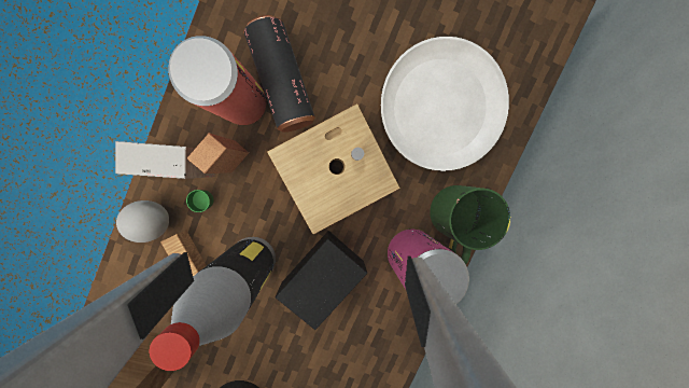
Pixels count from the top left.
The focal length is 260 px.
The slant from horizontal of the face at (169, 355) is 0°.
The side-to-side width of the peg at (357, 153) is 1.6 cm.
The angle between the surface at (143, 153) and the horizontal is 0°.
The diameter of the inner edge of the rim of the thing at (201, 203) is 3.0 cm.
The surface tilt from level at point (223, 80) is 1°.
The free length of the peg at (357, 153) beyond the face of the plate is 1.4 cm.
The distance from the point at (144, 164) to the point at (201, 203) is 9.5 cm.
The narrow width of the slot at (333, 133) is 1.0 cm.
